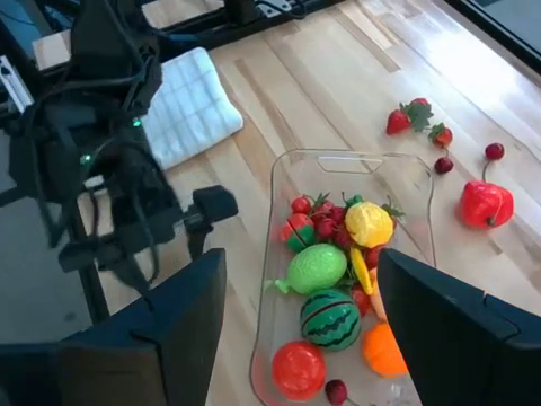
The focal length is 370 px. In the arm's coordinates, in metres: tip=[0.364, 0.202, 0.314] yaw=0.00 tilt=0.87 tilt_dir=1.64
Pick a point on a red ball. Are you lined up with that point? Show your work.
Red ball: pixel (299, 364)
Going straight down, the gripper lands at: (311, 359)
Gap right in the image: about -0.012 m
Gap up in the image: about -0.005 m
Image right, in the arm's axes = (cos(yaw), sin(yaw)) = (cos(0.00), sin(0.00)) = (1.000, 0.000)
Image up, in the arm's axes = (-sin(yaw), cos(yaw)) = (0.000, 1.000)
Move = gap right * image right + gap up * image up = -0.012 * (1.000, 0.000) + (-0.005) * (0.000, 1.000) = (-0.012, -0.005) m
New position = tip + move = (0.364, 0.202) + (-0.012, -0.005) = (0.352, 0.197) m
Distance to move = sqrt((-0.012)^2 + (-0.005)^2) = 0.013 m
Lined up (within 0.02 m)? 0.013 < 0.02, so yes
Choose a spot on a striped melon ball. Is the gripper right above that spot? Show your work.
Striped melon ball: pixel (329, 310)
Going straight down, the gripper lands at: (311, 359)
Gap right in the image: about 0.019 m
Gap up in the image: about 0.042 m
Image right, in the arm's axes = (cos(yaw), sin(yaw)) = (cos(0.00), sin(0.00)) = (1.000, 0.000)
Image up, in the arm's axes = (-sin(yaw), cos(yaw)) = (0.000, 1.000)
Move = gap right * image right + gap up * image up = 0.019 * (1.000, 0.000) + 0.042 * (0.000, 1.000) = (0.019, 0.042) m
New position = tip + move = (0.364, 0.202) + (0.019, 0.042) = (0.383, 0.244) m
Distance to move = sqrt(0.019^2 + 0.042^2) = 0.046 m
Lined up (within 0.02 m)? 0.046 >= 0.02, so no
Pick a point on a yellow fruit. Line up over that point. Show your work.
Yellow fruit: pixel (370, 224)
Going straight down, the gripper lands at: (311, 359)
Gap right in the image: about 0.069 m
Gap up in the image: about 0.134 m
Image right, in the arm's axes = (cos(yaw), sin(yaw)) = (cos(0.00), sin(0.00)) = (1.000, 0.000)
Image up, in the arm's axes = (-sin(yaw), cos(yaw)) = (0.000, 1.000)
Move = gap right * image right + gap up * image up = 0.069 * (1.000, 0.000) + 0.134 * (0.000, 1.000) = (0.069, 0.134) m
New position = tip + move = (0.364, 0.202) + (0.069, 0.134) = (0.433, 0.336) m
Distance to move = sqrt(0.069^2 + 0.134^2) = 0.151 m
Already lined up (within 0.02 m)? 0.151 >= 0.02, so no
